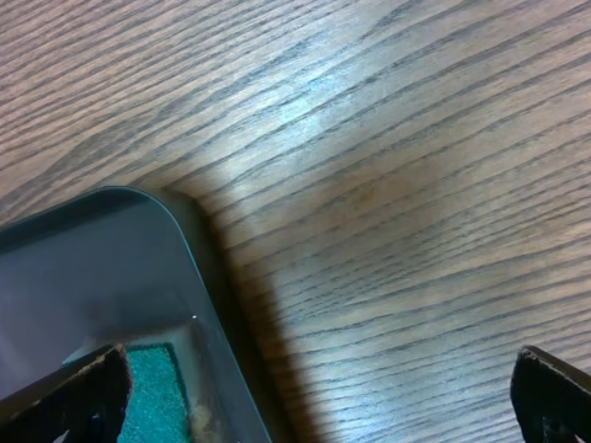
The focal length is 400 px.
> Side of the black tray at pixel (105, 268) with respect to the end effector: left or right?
left
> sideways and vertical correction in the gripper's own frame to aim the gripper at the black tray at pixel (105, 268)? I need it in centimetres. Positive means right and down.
[-10.7, 3.3]
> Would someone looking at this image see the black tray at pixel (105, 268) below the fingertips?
no
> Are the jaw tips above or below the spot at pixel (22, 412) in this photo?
above
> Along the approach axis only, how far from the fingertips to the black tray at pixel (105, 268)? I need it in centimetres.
9.7
